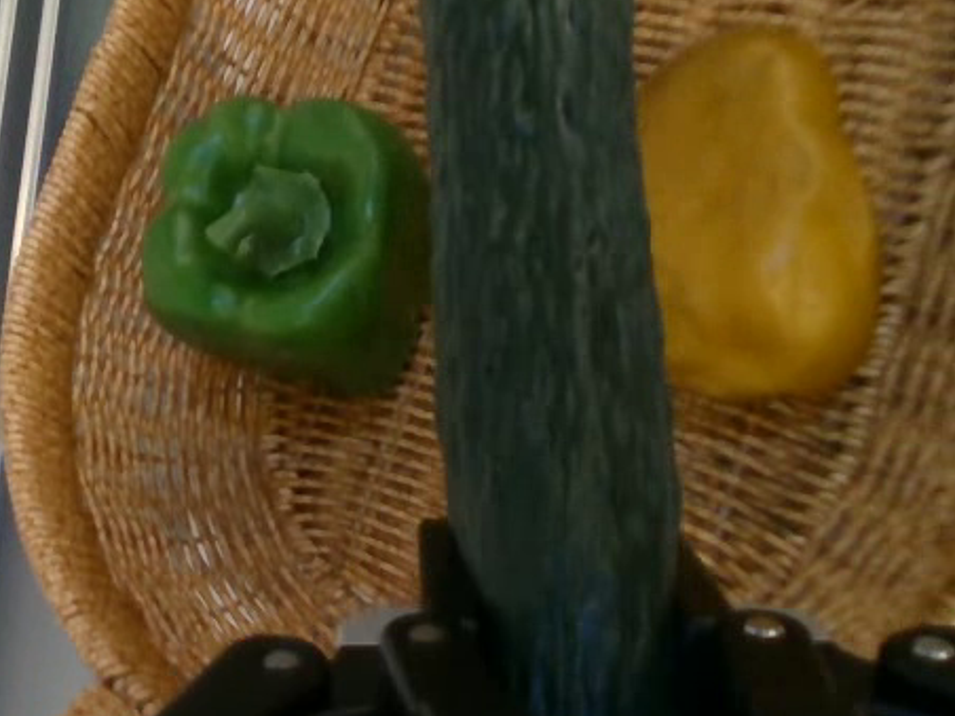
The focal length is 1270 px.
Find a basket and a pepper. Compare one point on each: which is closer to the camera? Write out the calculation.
Basket: pixel (208, 503), depth ~ 37.6 cm
Pepper: pixel (286, 246), depth ~ 31.6 cm
Depths: 31.6 < 37.6
Answer: pepper
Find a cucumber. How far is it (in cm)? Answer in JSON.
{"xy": [550, 351], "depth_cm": 14.4}
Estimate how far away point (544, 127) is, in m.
0.146
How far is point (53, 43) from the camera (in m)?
0.540
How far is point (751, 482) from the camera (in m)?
0.322
